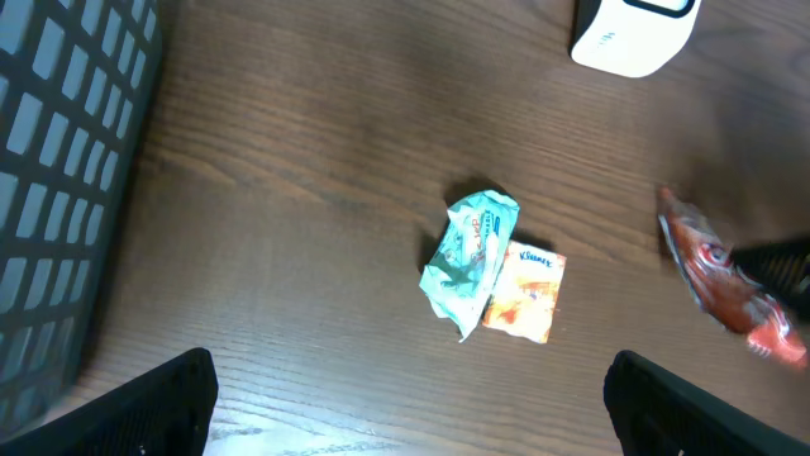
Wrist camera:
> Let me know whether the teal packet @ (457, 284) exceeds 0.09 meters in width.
no
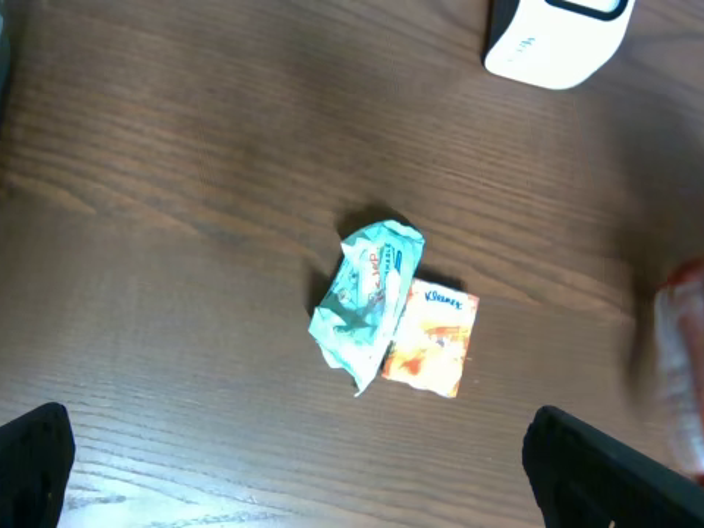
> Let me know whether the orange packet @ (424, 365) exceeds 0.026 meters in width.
yes
